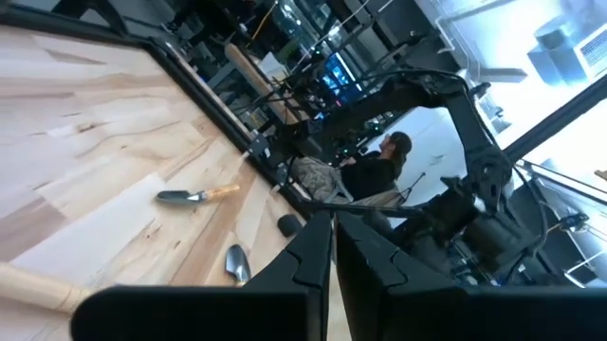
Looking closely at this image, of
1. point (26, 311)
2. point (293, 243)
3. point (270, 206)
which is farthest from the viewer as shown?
point (270, 206)

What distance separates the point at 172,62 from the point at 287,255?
0.720 metres

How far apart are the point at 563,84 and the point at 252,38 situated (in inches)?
118.39

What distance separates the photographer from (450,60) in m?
3.626

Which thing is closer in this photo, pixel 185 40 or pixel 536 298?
pixel 536 298

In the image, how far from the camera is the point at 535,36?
7.161 feet

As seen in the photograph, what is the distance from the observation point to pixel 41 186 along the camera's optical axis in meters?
0.253

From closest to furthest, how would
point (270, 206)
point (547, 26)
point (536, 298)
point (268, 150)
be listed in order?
point (536, 298) < point (270, 206) < point (268, 150) < point (547, 26)

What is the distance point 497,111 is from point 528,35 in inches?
41.00

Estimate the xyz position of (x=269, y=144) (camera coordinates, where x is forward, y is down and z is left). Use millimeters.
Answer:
(750, -70, 87)

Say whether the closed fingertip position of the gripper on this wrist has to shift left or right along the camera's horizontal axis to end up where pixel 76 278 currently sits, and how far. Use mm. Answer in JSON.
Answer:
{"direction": "left", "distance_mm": 182}

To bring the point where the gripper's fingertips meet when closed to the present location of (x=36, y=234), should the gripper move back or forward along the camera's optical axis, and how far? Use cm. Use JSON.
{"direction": "forward", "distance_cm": 11.6}

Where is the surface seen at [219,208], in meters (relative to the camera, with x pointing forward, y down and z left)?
(0.459, 0.053, 0.128)

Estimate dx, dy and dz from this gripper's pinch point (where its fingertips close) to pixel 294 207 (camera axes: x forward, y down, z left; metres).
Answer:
(0.628, 0.064, 0.037)

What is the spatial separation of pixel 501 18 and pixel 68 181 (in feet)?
11.452

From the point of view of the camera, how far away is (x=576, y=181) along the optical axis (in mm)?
2477

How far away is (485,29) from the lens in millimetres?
3053

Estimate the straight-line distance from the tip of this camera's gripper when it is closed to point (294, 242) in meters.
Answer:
0.033

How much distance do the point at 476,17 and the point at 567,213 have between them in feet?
7.877

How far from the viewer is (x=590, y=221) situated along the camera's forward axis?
10.564ft

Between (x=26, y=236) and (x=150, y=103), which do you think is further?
(x=150, y=103)

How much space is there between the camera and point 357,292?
76mm

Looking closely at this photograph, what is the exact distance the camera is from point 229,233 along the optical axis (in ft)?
1.434

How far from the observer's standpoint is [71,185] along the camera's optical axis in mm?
277

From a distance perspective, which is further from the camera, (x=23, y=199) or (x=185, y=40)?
(x=185, y=40)

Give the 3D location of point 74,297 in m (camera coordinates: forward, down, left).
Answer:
(0.207, 0.085, 0.157)

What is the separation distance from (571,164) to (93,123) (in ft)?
11.868
